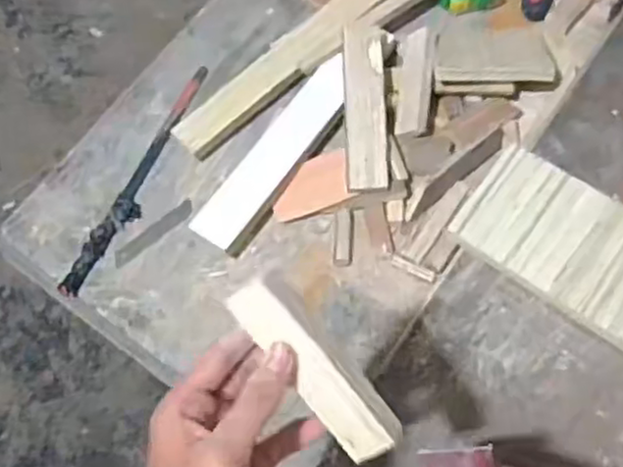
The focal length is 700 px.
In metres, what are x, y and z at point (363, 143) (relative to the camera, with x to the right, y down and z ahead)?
(0.053, -0.092, 0.715)

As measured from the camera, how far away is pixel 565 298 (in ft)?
2.061

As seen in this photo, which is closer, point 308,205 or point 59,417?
point 308,205

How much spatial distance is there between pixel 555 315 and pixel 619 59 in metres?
0.296

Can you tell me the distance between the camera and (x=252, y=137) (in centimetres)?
76.7

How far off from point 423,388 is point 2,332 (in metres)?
1.224

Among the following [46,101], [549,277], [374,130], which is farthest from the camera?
[46,101]

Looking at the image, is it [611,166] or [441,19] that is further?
[441,19]

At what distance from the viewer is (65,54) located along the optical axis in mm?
1836

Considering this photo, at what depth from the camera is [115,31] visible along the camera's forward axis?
188.3 centimetres

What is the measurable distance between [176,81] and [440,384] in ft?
1.537

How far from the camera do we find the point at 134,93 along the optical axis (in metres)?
0.827

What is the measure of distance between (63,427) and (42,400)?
0.241 feet

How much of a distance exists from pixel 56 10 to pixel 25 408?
108.1cm

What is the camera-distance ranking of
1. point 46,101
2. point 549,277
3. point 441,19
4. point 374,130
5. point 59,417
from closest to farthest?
point 549,277 < point 374,130 < point 441,19 < point 59,417 < point 46,101

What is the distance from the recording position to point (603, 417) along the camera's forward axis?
0.600 metres

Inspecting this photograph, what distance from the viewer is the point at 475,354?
626 millimetres

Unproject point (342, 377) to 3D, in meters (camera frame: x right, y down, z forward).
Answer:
(0.017, 0.076, 0.370)

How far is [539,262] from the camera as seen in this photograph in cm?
64.1

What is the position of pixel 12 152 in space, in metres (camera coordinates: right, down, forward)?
(-0.741, -0.200, 1.719)

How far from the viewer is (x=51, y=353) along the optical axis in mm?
1542

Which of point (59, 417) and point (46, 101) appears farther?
point (46, 101)

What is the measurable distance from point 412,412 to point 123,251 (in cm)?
34.5
